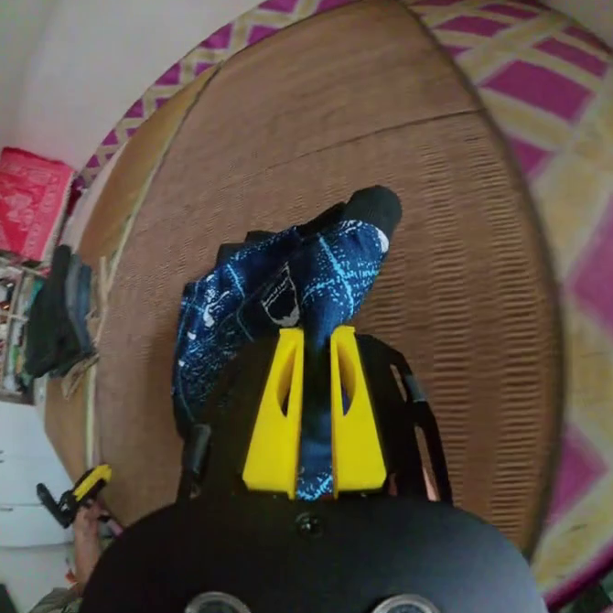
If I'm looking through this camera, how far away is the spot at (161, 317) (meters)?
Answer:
The depth is 0.434 m.
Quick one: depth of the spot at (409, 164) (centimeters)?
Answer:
The spot at (409, 164) sits about 29.3 cm away.
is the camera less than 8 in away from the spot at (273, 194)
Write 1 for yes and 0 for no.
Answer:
0
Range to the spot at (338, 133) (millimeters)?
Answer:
About 373 mm.
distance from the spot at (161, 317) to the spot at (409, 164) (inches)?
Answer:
I'd say 18.4 in.
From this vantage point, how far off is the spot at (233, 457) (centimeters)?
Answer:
6.2 cm, roughly.
